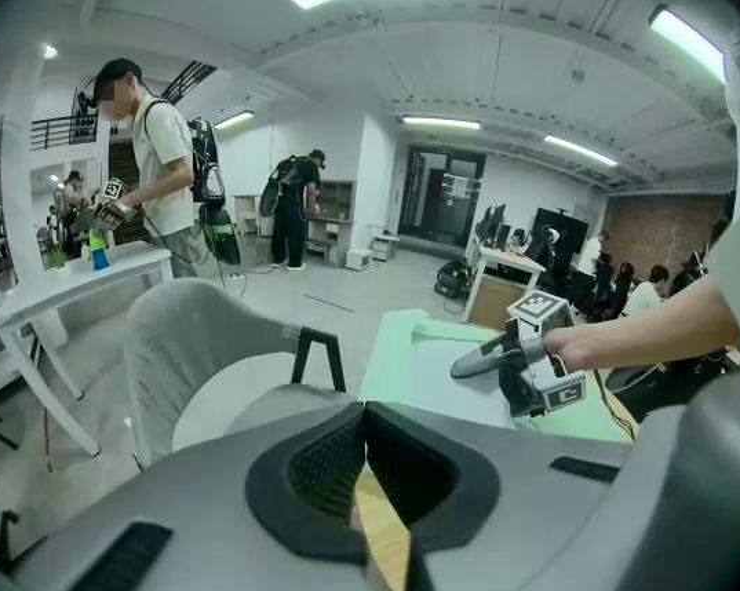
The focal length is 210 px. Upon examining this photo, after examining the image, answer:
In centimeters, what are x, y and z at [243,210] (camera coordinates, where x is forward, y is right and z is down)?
(320.7, -223.4, -154.8)

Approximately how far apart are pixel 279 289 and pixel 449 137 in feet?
14.174

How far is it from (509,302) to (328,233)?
7.930 ft

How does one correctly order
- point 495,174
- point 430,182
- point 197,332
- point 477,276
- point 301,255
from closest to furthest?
point 197,332, point 477,276, point 301,255, point 495,174, point 430,182

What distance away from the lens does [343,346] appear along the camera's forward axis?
59.63 inches

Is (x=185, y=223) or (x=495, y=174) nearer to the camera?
(x=185, y=223)

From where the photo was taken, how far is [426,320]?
463 mm

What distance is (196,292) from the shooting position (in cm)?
41.6

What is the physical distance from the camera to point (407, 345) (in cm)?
34.6

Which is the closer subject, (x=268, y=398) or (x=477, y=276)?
(x=268, y=398)

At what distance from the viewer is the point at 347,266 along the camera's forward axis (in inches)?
121.98

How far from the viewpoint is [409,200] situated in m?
4.939

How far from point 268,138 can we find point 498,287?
14.276 ft

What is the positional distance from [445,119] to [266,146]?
307.8 cm

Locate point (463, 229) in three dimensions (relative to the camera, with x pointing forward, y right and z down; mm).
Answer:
(4708, 2251, -1594)

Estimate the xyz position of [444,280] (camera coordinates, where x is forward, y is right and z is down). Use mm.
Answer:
(2581, 945, -196)

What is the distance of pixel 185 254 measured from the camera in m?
0.828

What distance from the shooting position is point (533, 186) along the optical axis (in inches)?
143.45

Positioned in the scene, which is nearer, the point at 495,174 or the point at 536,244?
the point at 536,244

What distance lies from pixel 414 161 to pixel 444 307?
4072 mm

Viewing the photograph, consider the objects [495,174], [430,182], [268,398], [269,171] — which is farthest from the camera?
[430,182]

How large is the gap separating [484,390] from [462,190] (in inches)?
207.81

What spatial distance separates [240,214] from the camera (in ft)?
10.662
